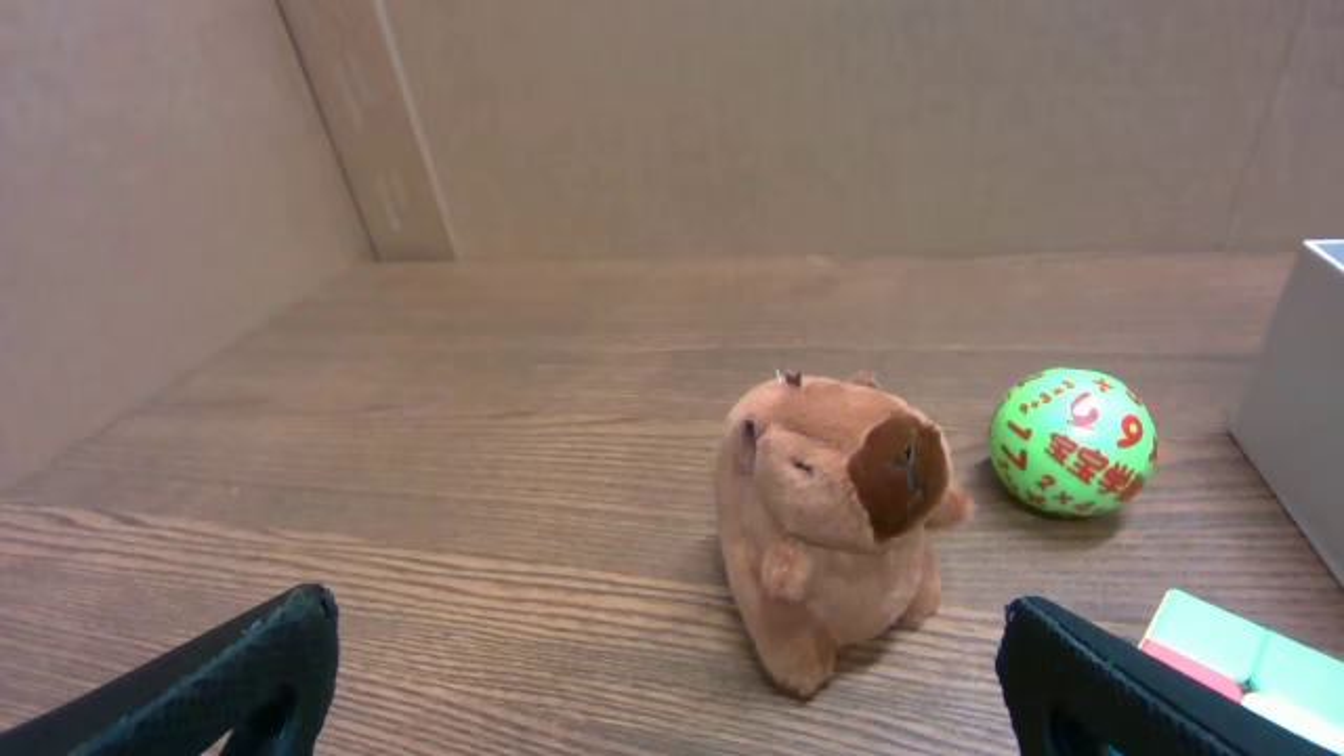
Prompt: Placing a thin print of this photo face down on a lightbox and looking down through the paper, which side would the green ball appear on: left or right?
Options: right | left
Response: left

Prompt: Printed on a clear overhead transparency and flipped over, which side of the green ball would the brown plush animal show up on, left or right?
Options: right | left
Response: right

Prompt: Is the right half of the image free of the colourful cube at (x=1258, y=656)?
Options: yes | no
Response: no

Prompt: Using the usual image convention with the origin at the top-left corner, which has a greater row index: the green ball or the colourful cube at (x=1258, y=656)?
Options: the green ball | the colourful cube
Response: the colourful cube

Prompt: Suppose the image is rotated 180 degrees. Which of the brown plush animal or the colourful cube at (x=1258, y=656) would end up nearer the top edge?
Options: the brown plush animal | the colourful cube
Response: the colourful cube

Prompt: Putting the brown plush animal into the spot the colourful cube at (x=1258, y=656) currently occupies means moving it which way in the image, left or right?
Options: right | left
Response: right

